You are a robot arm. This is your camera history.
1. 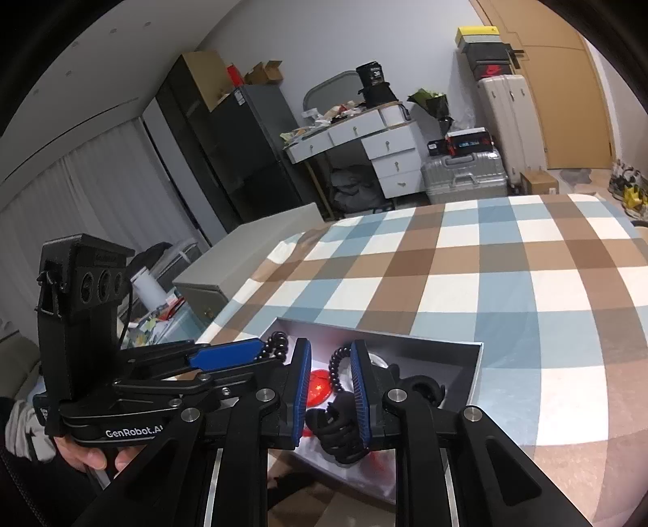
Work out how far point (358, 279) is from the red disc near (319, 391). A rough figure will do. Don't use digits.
Eighteen centimetres.

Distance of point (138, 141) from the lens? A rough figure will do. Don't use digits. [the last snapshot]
Two hundred fourteen centimetres.

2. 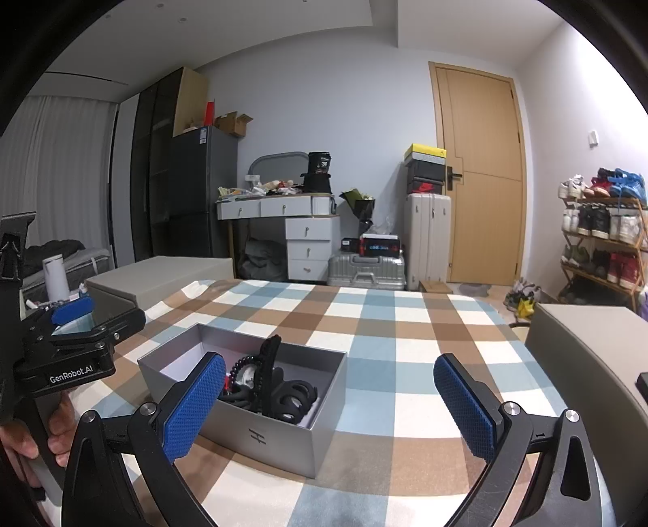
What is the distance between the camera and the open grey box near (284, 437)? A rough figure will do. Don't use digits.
Fourteen centimetres.

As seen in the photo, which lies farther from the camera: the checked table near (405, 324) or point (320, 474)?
The checked table near (405, 324).

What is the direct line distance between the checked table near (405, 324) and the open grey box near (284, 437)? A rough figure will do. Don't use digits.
Thirty-one centimetres.

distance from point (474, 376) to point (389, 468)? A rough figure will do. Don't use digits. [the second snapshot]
Seventeen centimetres.

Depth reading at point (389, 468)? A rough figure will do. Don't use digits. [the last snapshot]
Fifteen centimetres.

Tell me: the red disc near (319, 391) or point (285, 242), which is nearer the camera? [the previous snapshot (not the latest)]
The red disc near (319, 391).

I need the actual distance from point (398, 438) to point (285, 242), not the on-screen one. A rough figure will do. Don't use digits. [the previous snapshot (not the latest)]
Fifty-four centimetres.

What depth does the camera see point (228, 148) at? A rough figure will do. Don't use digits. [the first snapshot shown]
One hundred eighty-nine centimetres.

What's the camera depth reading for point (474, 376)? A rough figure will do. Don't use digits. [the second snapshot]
Twenty-five centimetres.

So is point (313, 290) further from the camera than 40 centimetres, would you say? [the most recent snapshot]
Yes.

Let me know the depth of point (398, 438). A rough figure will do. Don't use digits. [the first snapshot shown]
Six centimetres.

